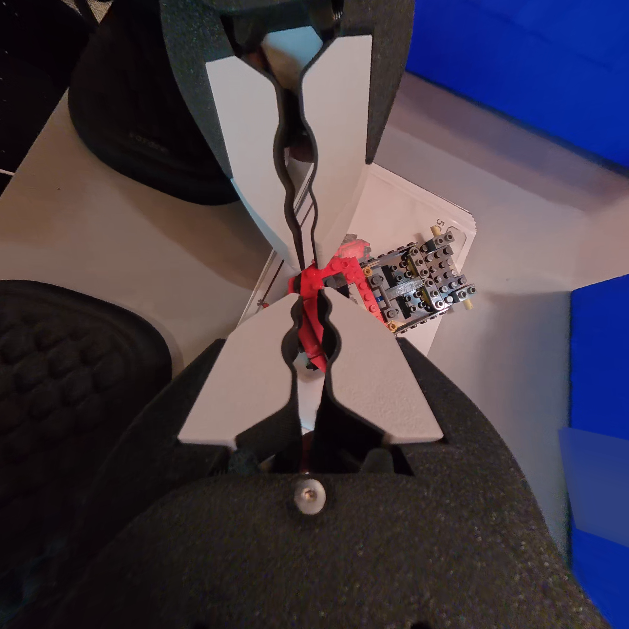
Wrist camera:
Tell me how far into the scene the chassis seen at (428, 282) sits, measured from the camera.
Answer: 18.4 cm
Now determine: point (451, 176) or point (327, 484), which is farther from the camera?
Answer: Point (451, 176)
For this image, determine the depth of point (358, 379).
Answer: 7.9 cm
What's the z-distance of point (72, 264) from the camera?
Answer: 16.1 cm
As seen in the photo, which lies farther from the camera: point (610, 144) or point (601, 415)?
Answer: Point (610, 144)
